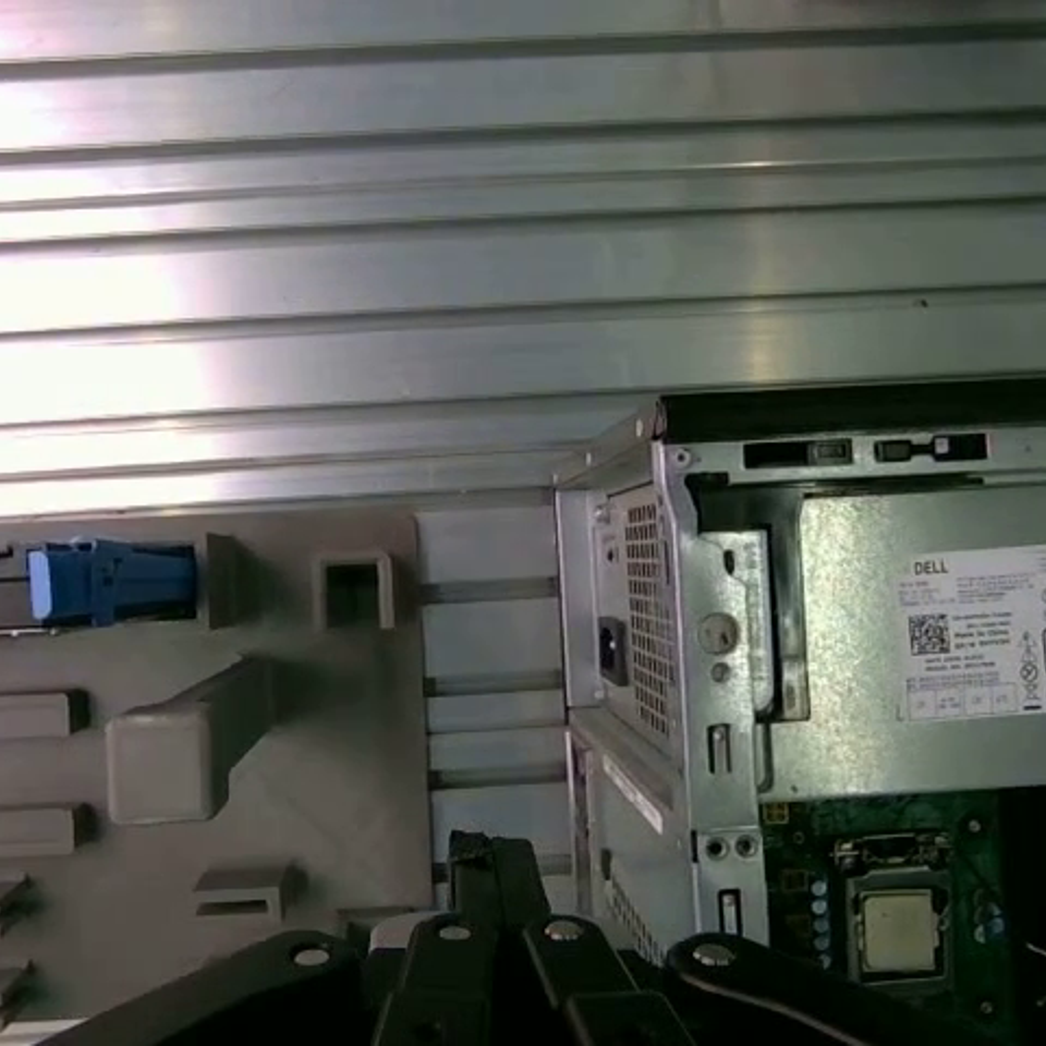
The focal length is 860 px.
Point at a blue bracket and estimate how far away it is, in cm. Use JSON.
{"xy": [83, 582], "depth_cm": 21.8}
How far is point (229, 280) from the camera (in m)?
0.37
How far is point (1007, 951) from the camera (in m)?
0.35
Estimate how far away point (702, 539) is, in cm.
20.1
